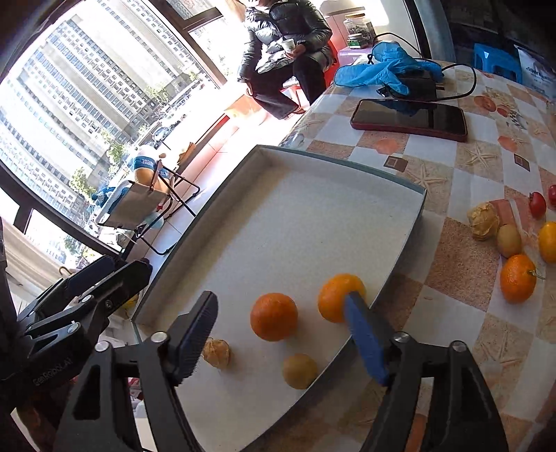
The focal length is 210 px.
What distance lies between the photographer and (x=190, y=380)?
0.176 meters

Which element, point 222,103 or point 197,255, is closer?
point 197,255

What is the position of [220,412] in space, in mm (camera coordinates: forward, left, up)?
(147, 57, -166)

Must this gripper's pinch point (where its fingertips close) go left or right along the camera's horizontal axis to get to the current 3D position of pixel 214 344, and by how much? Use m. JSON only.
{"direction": "left", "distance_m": 0.057}

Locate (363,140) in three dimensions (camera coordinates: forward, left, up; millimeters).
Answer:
(234, -103, 121)

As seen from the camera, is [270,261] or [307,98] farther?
[307,98]

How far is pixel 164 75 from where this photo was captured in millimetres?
1281

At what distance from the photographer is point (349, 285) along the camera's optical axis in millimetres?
135

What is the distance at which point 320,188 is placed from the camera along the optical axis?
21.9 centimetres

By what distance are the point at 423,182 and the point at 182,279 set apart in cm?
29.5

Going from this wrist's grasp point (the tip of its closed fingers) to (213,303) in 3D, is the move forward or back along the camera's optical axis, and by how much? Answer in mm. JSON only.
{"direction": "back", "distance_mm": 28}

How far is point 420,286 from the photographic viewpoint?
135 millimetres

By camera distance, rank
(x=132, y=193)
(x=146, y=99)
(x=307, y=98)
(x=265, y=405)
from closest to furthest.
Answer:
(x=265, y=405)
(x=132, y=193)
(x=307, y=98)
(x=146, y=99)

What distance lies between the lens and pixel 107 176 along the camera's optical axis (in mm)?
1368

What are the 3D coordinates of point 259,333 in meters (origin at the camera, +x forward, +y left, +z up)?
(0.140, 0.015, -0.068)

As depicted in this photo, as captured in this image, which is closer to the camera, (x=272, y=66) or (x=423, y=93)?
(x=423, y=93)

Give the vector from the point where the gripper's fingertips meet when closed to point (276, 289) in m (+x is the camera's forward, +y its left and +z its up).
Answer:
(0.058, 0.005, -0.010)

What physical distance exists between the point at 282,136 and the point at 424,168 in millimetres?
1307

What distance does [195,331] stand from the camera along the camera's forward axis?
0.251 feet

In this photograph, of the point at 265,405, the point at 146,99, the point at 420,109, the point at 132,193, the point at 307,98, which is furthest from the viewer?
the point at 146,99

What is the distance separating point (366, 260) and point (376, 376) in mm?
113

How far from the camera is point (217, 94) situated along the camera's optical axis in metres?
1.515

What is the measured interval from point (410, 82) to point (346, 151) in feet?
0.525

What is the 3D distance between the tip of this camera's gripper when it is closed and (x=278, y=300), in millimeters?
16

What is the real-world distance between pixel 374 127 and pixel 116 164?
1.998 metres

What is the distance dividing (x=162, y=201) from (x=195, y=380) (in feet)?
3.850

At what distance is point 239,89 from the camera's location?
1.364 metres
